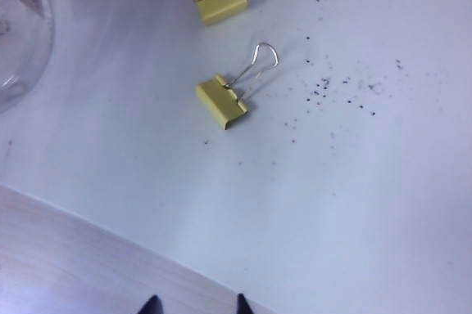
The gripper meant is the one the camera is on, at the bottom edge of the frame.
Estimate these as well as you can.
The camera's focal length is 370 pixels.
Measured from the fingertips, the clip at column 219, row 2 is 0.155 meters away.
